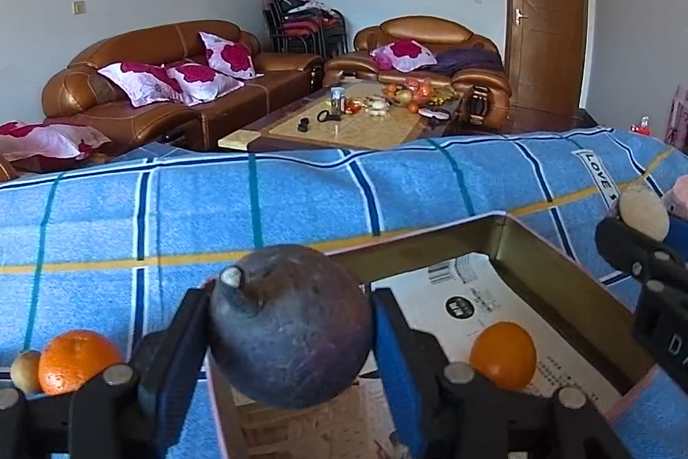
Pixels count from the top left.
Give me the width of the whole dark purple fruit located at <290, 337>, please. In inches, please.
1.7
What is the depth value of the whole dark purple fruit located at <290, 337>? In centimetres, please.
9.2
